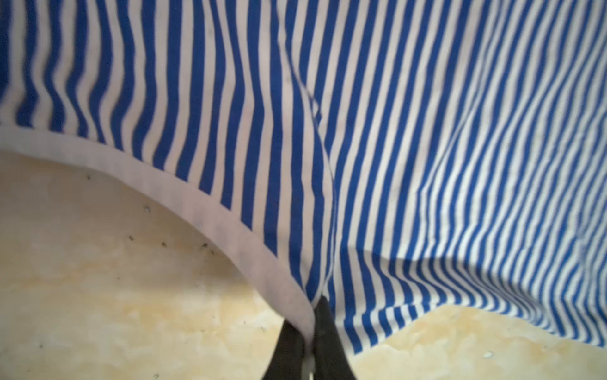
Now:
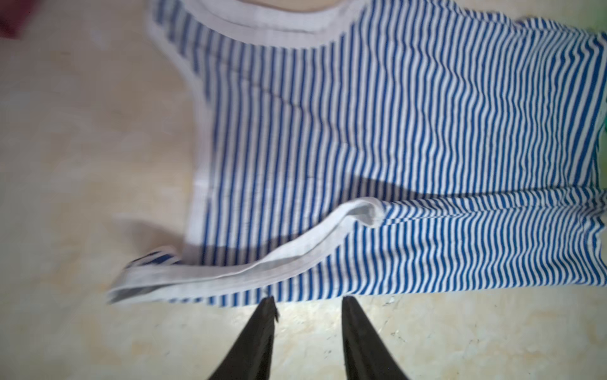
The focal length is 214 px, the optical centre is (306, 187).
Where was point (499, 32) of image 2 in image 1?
out of view
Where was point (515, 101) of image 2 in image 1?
out of view
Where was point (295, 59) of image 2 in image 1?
out of view
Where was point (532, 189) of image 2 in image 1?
out of view
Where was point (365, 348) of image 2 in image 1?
on the gripper
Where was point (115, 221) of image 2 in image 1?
out of view
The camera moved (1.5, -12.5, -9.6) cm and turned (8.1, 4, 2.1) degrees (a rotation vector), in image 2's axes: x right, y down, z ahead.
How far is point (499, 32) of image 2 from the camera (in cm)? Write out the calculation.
In image 1: out of view, so can't triangulate
Depth ≈ 24.9 cm
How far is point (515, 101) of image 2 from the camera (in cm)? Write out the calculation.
In image 1: out of view, so can't triangulate
Depth ≈ 25.8 cm
